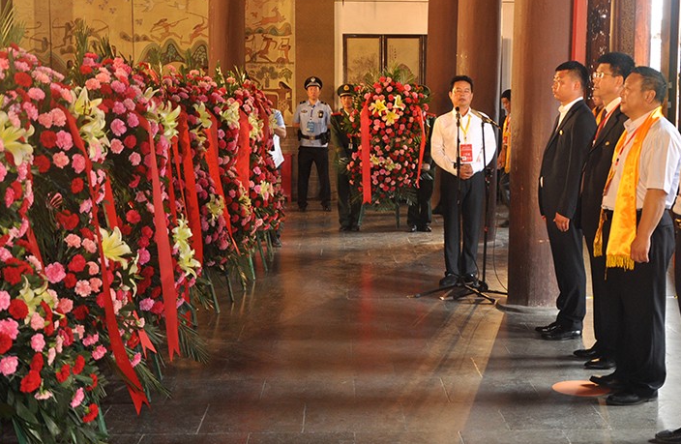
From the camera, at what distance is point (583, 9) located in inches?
254

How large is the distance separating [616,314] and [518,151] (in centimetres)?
223

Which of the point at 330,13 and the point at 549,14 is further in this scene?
the point at 330,13

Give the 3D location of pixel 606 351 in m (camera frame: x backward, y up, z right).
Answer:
(-5.17, -0.71, 1.45)

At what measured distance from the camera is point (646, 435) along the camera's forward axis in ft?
13.4

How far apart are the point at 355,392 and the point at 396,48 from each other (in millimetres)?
11165

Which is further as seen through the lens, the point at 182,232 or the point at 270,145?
the point at 270,145

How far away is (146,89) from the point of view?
4915 millimetres

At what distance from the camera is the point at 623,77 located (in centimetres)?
492

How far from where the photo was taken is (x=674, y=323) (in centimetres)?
624

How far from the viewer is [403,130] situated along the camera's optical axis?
1048cm

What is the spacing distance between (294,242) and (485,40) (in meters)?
2.93

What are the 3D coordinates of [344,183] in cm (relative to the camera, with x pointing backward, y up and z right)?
(-1105, 44, 5)

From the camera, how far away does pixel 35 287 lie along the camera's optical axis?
3141 mm

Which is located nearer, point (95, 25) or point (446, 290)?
point (446, 290)

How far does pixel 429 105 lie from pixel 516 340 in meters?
5.89

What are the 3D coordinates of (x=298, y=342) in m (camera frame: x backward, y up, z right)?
(-5.85, -0.73, -0.25)

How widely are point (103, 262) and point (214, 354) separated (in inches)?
78.2

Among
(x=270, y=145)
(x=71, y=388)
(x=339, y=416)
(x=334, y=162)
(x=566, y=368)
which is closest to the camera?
(x=71, y=388)

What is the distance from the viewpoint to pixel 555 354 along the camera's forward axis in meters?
5.49

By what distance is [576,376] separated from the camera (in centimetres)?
503

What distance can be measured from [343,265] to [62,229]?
5151mm

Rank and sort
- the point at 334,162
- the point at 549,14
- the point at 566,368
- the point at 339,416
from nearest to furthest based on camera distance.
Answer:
the point at 339,416
the point at 566,368
the point at 549,14
the point at 334,162
